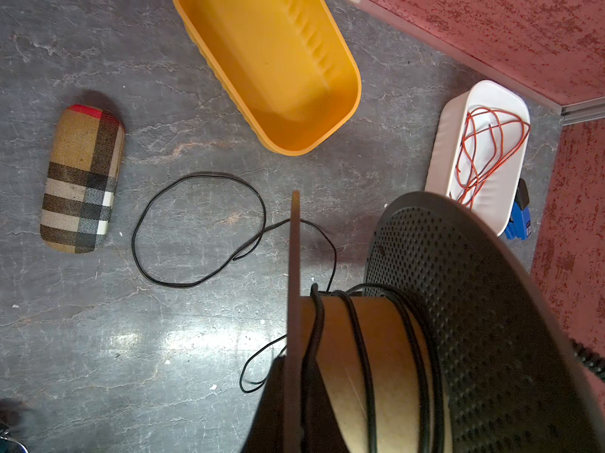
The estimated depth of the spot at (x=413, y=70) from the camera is 0.460 meters.
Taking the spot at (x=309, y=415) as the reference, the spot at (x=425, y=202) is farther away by 0.052 meters.
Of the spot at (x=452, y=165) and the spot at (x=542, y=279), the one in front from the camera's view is the spot at (x=452, y=165).
